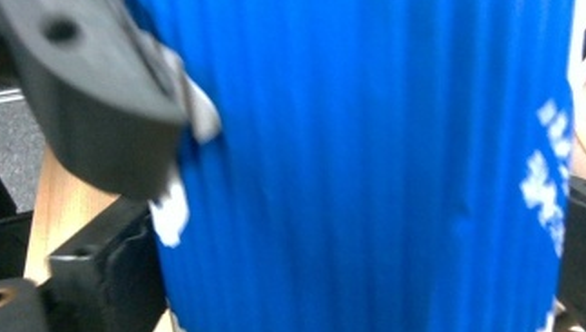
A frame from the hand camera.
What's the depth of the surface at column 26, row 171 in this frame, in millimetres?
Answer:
Approx. 1035 millimetres.
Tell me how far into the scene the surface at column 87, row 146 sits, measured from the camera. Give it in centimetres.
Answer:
Approx. 4.1 centimetres.
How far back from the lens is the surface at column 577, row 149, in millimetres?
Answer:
Approx. 124 millimetres.
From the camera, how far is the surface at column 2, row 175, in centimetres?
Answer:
Approx. 103.3 centimetres.
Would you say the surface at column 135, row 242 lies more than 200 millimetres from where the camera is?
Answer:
No.
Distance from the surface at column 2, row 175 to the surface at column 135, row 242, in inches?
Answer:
Approx. 46.7 inches.
